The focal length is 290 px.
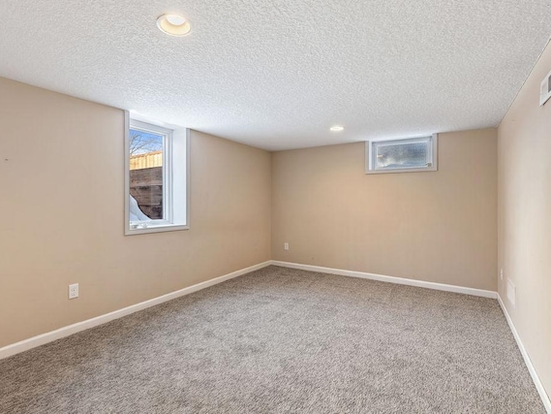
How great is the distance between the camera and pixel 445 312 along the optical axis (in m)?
3.06

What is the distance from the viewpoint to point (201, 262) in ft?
12.6

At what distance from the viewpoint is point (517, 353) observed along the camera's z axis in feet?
7.38

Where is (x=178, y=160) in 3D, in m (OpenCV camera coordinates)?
(-1.24, -0.59, 3.66)

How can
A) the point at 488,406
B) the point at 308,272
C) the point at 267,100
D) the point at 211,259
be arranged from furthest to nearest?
1. the point at 308,272
2. the point at 211,259
3. the point at 267,100
4. the point at 488,406

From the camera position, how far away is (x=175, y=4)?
1.35 m

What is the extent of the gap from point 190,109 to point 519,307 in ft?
11.1

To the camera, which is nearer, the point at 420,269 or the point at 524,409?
the point at 524,409

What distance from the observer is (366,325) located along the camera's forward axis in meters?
2.75

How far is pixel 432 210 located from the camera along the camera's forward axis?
3930 millimetres

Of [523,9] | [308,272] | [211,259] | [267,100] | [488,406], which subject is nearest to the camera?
[523,9]

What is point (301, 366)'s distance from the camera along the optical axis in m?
2.06

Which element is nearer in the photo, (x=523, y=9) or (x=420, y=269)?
(x=523, y=9)

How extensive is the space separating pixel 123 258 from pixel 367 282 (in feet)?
10.4

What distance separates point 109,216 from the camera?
2.82 m

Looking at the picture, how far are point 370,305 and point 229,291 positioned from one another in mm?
1718

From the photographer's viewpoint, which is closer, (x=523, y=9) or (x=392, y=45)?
(x=523, y=9)

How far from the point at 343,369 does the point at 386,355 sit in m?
0.42

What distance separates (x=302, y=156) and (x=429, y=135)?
189 centimetres

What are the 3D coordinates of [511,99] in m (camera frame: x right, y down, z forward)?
(2.08, -0.95, 2.60)

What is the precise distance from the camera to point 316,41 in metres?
1.68

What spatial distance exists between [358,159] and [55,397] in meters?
4.18

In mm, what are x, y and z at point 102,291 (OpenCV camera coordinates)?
(-1673, 813, 2751)
